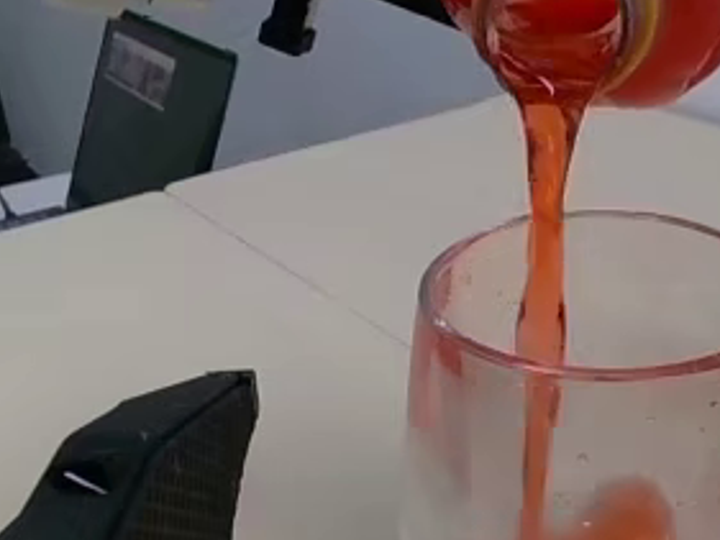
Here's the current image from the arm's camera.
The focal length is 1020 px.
closer to camera (the spot at pixel (x=126, y=505) vs the spot at pixel (x=224, y=221))	the spot at pixel (x=126, y=505)
true distance the spot at pixel (x=618, y=21) to the spot at pixel (x=126, y=505)	126 mm
farther from lens, the spot at pixel (x=618, y=21) or the spot at pixel (x=213, y=497)	the spot at pixel (x=618, y=21)
the spot at pixel (x=687, y=236) depth value	179 mm
lens-to-spot at pixel (x=254, y=341) distance	501 mm
distance from the spot at pixel (x=254, y=341) to the spot at pixel (x=213, y=497)	414 mm
3D dist the spot at pixel (x=687, y=236) to the spot at pixel (x=224, y=221)	496 mm
